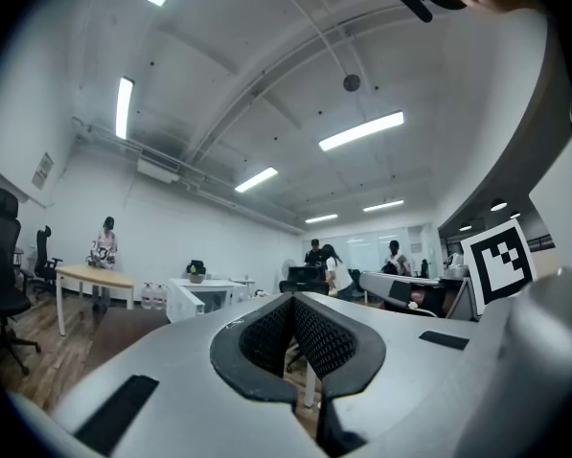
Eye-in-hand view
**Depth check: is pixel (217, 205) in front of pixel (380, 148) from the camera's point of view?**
No.

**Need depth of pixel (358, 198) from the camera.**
5.66 m.

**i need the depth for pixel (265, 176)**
2.92 m.

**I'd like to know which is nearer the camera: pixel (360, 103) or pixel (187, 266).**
Pixel (360, 103).

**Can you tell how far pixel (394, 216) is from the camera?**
4.95 m.

